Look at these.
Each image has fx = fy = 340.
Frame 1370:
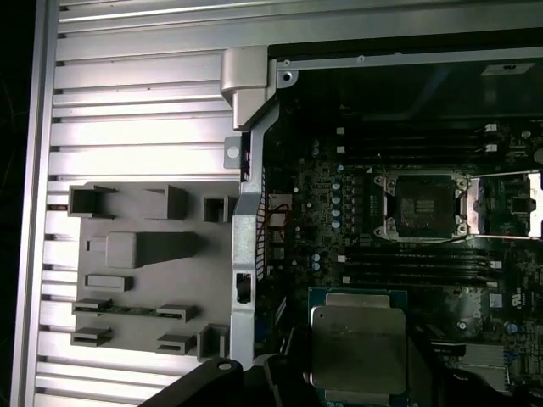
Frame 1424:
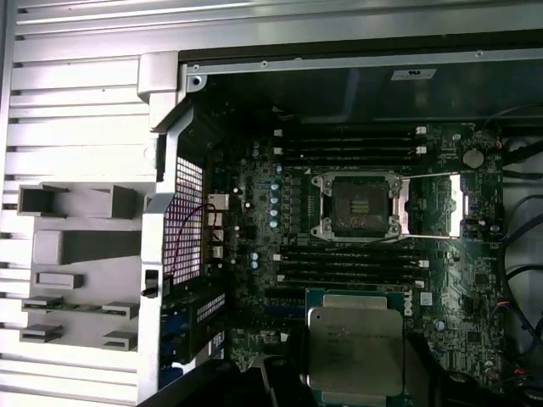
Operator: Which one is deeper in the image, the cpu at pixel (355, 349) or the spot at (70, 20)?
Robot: The more distant is the spot at (70, 20).
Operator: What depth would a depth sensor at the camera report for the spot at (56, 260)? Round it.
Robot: That's 27 centimetres.
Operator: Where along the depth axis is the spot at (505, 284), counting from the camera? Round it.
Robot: The depth is 31 centimetres.
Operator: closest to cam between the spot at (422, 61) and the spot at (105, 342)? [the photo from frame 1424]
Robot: The spot at (422, 61) is in front.
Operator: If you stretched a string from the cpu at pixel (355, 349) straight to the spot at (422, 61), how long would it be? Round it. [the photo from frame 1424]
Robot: Estimated: 18 centimetres.
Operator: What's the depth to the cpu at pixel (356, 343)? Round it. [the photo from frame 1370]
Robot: About 15 centimetres from the camera.
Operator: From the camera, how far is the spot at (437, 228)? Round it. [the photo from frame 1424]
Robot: 33 centimetres or so.
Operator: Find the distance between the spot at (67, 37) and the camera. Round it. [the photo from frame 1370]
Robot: Its depth is about 44 centimetres.
